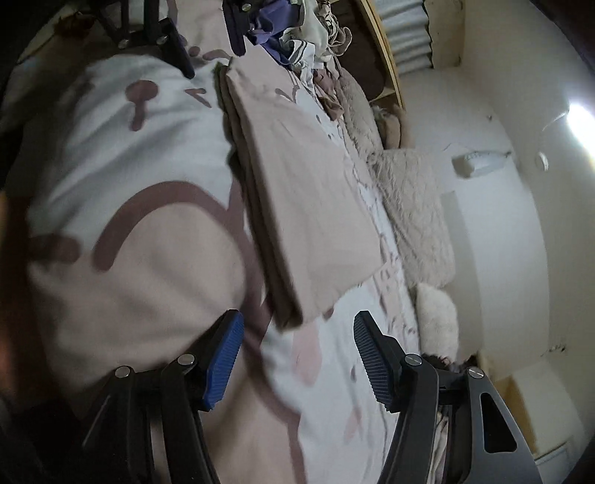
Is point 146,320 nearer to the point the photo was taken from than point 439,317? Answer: yes
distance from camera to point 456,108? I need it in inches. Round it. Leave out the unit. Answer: 40
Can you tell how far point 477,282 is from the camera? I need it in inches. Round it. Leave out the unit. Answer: 43
